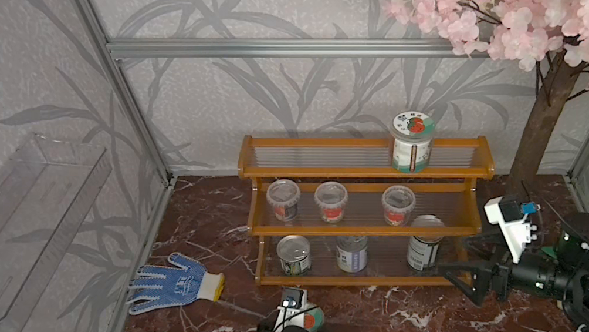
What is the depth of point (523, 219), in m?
0.598
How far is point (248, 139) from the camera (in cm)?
87.0
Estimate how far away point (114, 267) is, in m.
1.033
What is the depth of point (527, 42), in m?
0.661
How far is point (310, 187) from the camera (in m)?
0.907
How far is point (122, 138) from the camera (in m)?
1.078
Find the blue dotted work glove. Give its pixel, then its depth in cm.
(155, 288), 99.3 cm
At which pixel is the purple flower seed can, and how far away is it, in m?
(352, 253), 0.957 m
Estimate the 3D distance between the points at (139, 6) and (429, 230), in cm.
77.3
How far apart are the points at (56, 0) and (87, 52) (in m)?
0.114
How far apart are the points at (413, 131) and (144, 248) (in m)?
0.773
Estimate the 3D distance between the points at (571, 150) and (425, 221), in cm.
57.0
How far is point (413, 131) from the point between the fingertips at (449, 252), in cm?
23.6
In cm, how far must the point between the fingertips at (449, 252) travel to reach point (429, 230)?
24.6
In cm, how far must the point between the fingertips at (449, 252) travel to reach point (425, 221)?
25.4
